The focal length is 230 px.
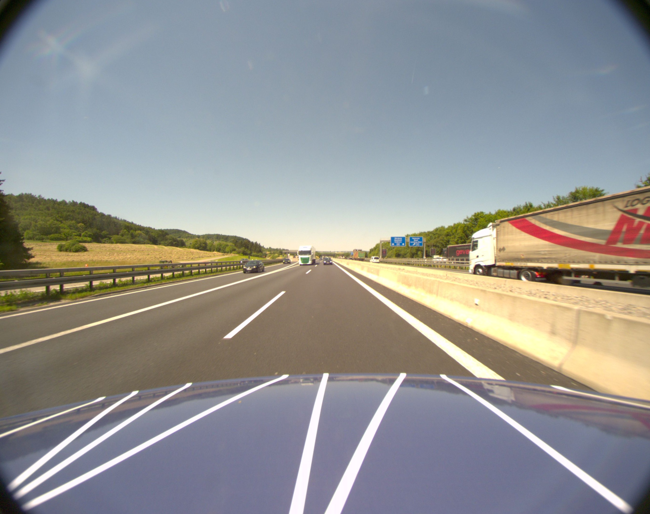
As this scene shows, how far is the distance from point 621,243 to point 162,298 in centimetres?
1906

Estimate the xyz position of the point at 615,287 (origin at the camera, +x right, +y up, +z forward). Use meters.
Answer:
(11.85, -1.15, 9.35)

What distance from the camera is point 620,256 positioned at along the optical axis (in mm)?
8819

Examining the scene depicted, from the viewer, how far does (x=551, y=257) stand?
11478 mm

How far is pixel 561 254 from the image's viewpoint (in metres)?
11.0

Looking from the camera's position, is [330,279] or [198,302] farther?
[330,279]

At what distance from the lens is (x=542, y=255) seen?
12.0 m

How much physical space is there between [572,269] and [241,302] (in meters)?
14.8

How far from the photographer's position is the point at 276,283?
15.1m

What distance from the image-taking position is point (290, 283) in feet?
47.0

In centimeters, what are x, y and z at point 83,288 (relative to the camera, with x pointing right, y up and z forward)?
(-1284, -154, 1206)

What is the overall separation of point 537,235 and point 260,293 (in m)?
14.8

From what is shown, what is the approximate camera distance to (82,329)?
5.89 metres

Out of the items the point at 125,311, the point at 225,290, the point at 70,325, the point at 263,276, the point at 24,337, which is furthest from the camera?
the point at 263,276

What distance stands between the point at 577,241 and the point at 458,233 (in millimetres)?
72761

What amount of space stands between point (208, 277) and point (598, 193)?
61.0 meters

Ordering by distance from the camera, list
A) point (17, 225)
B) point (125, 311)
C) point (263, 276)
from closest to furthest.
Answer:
point (125, 311)
point (263, 276)
point (17, 225)

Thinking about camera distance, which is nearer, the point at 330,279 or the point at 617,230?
the point at 617,230

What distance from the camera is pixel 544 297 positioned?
228 inches

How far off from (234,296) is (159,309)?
2.77m

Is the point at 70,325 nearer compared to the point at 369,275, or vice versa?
the point at 70,325

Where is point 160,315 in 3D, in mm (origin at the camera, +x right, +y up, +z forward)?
(-5191, -1748, 7151)

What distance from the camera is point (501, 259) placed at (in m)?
14.8
